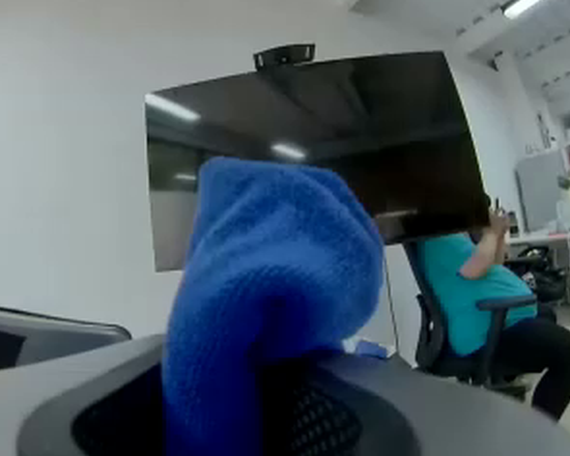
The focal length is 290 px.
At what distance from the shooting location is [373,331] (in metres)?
1.679

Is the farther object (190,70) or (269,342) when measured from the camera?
(190,70)

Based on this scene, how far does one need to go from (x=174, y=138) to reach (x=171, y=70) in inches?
25.13

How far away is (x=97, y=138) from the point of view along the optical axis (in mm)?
1126

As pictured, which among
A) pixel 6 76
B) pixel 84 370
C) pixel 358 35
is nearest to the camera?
pixel 84 370

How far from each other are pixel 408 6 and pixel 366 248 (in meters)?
3.066

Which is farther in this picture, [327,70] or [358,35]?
[358,35]

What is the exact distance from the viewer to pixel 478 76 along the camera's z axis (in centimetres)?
280.6

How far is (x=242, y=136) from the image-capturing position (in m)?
0.978

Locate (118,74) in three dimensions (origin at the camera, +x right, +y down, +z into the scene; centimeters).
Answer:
(-82.2, -77.6, 118.2)

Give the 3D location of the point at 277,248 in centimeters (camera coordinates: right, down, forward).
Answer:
(-0.2, 0.5, 7.5)

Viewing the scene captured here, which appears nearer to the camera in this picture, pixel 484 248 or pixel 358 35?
pixel 484 248

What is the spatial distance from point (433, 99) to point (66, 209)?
1.572 m

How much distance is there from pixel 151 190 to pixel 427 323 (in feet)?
4.488

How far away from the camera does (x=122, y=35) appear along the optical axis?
119.3 centimetres

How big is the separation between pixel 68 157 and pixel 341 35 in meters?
1.965

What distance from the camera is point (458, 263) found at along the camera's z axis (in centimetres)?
119.8

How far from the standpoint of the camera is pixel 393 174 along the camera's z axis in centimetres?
99.2

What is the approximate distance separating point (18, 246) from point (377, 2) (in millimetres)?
3062

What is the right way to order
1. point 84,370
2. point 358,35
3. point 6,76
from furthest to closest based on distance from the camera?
point 358,35
point 6,76
point 84,370

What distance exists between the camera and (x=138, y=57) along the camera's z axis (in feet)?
4.042

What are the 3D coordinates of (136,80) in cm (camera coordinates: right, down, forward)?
(-73.8, -75.0, 122.5)

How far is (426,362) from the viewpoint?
1284 millimetres
